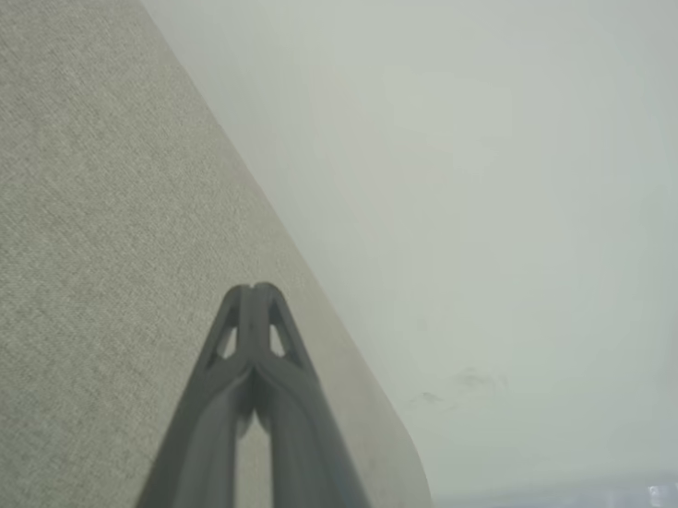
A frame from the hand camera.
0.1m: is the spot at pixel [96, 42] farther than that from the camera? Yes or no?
Yes.
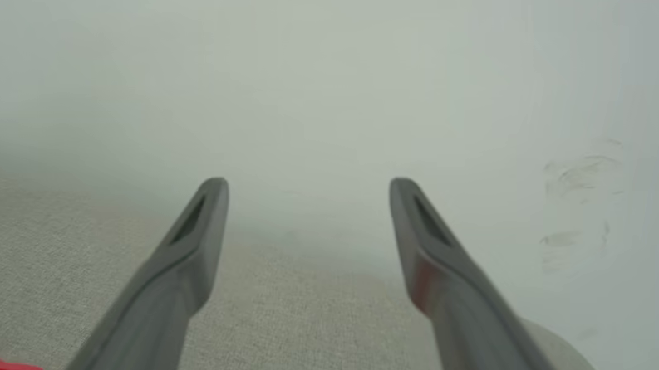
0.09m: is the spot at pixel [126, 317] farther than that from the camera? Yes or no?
No.
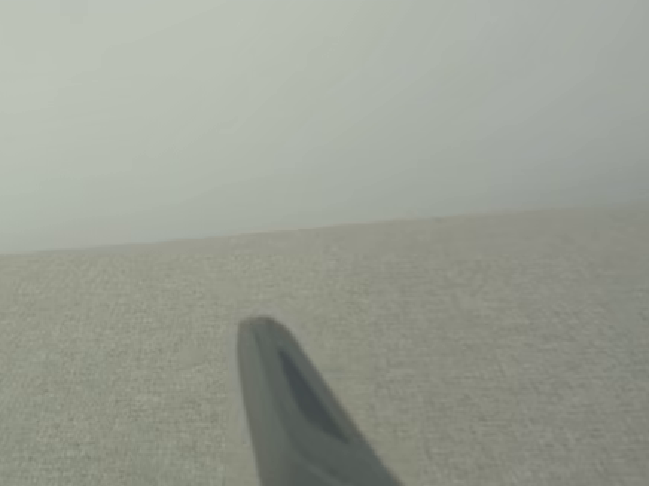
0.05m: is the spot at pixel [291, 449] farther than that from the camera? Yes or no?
Yes.
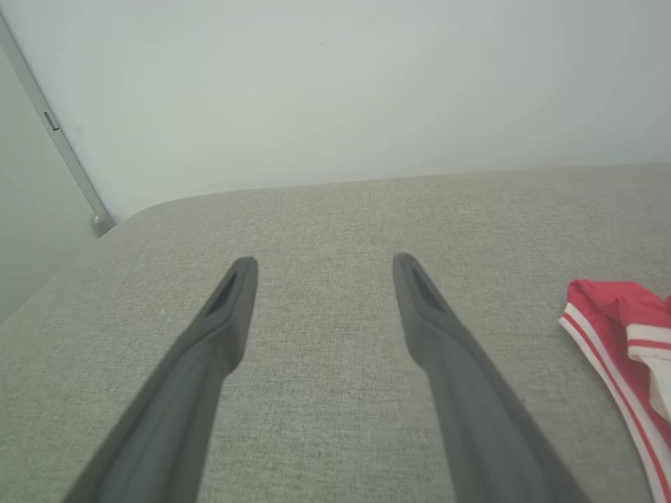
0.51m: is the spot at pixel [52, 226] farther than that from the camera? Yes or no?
Yes.
